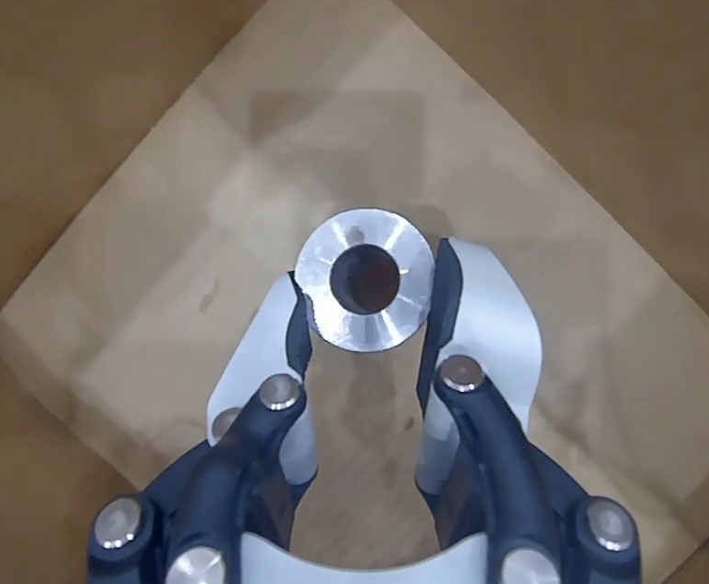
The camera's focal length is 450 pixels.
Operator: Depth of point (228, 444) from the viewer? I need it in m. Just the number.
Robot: 0.083
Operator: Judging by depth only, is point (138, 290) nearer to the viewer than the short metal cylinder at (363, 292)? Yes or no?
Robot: No.
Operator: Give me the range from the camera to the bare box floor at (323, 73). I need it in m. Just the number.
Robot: 0.168
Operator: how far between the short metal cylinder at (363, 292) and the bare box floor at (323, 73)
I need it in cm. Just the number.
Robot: 10.2
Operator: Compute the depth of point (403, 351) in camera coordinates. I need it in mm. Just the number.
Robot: 182
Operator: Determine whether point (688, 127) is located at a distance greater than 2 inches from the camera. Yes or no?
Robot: Yes.
